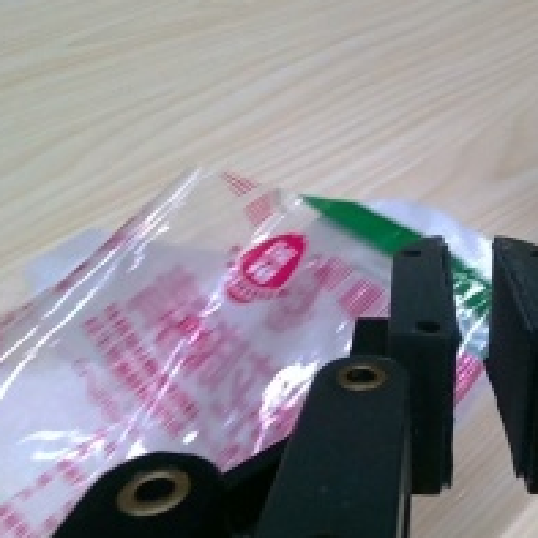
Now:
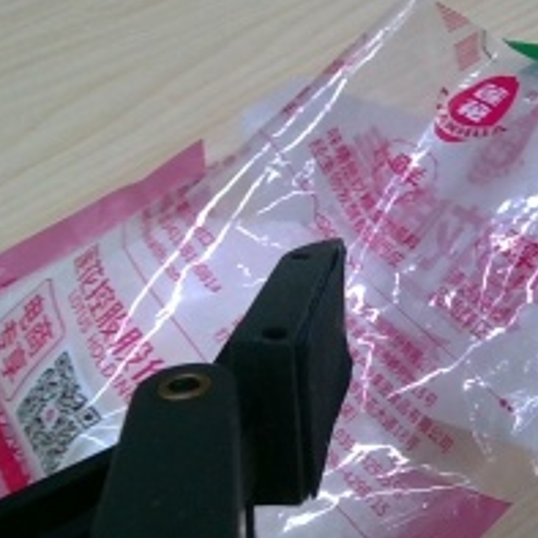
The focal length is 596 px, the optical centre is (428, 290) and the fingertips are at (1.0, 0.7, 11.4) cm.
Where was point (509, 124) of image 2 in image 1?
[293, 287]
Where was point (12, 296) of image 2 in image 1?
out of view
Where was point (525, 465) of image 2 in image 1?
out of view
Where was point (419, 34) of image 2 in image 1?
[206, 202]
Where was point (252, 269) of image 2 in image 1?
[14, 456]
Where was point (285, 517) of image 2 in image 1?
out of view
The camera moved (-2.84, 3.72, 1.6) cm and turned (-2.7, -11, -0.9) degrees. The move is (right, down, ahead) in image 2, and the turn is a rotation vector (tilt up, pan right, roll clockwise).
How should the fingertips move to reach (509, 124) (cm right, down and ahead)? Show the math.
Same point in image 1: (293, 287)
Lens distortion: small
Without the rotation = (293, 287) rotated by (2.7, 11, 0.9) degrees = (410, 258)
Shift in y = 258 − 124 = 134 px
Pixels from centre = 258 − 290 = -32 px
Depth = (focal length × move down − pixels from centre × move ahead) / shift = (596 × 3.72 − (-32) × 1.6) / 134 = (2217.12 − (-51.2)) / 134 = 2268.32 / 134 = 16.9 cm
Right of the camera = (x − centre x) × depth / focal length = (509 − 428) × 16.9 / 596 = 2.3 cm
Down from the camera = (y − centre y) × depth / focal length = (124 − 290) × 16.9 / 596 = -4.7 cm
From the fingertips = (right, down, depth) − fingertips = (2.3, -4.7, 16.9) − (1.0, 0.7, 11.4) = (1.3, -5.4, 5.5) cm
Between the fingers? no
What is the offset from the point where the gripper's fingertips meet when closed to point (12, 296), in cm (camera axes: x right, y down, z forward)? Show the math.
Same point in image 1: out of view, so can't triangulate
Estimated depth ≈ 15.8 cm
Right of the camera ≈ -11.2 cm
Down from the camera ≈ 0.2 cm
From the fingertips = (right, down, depth) − fingertips = (-11.2, 0.2, 15.8) − (1.0, 0.7, 11.4) = (-12.2, -0.5, 4.4) cm
Between the fingers? no
